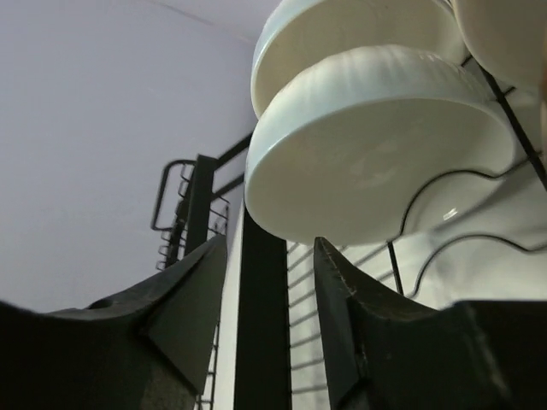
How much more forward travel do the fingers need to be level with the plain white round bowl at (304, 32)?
9 cm
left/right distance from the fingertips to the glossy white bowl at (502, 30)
7 cm right
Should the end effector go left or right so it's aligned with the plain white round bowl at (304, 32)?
right
